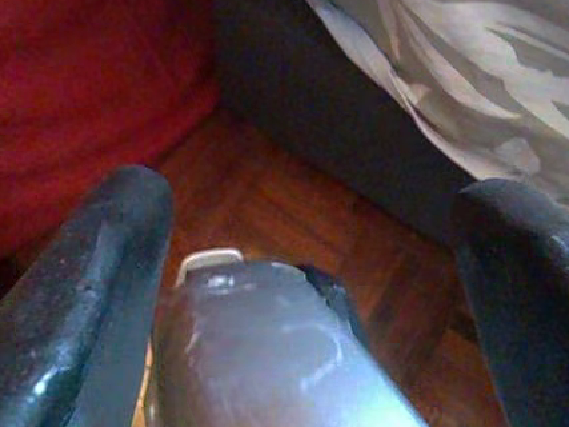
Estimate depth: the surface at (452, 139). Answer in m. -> 0.357 meters
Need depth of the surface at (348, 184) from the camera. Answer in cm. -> 55.0 centimeters
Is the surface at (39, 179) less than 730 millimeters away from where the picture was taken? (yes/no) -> Yes
